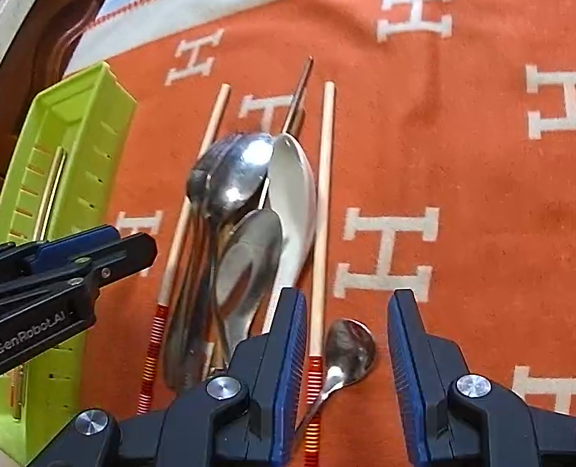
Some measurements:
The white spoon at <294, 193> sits 21.7 cm from the camera.
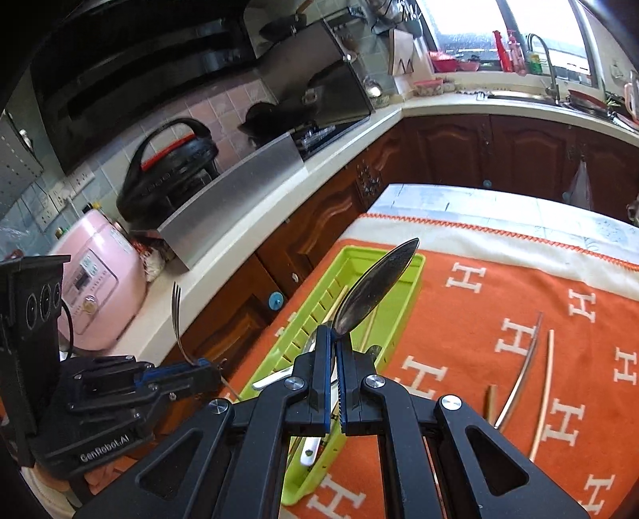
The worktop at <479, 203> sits 38.2 cm from the camera.
